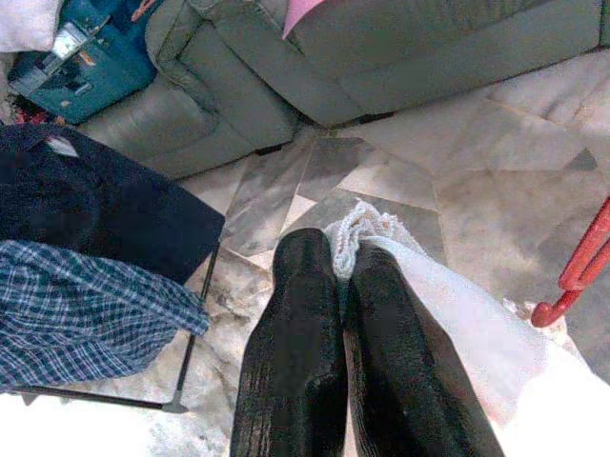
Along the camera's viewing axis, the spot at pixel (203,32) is 0.94 m out.
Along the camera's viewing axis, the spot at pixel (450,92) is 0.95 m out.
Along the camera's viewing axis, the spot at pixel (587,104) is 0.81 m out.
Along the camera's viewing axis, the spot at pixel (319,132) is 1.22 m out.
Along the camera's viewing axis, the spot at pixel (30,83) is 1.19 m out.
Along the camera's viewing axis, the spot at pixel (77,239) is 0.52 m out.
